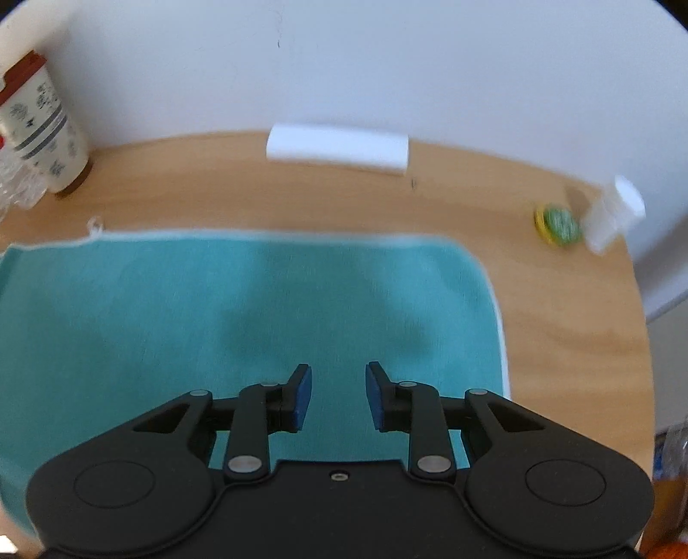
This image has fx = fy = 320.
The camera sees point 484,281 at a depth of 0.211 metres.
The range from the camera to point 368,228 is 0.224 metres.
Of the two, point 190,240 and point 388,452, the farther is point 190,240.
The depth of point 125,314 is 0.191 metres.
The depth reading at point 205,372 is 0.180 metres.
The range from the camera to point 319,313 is 0.201 metres.
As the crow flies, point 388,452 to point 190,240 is 0.198 metres.
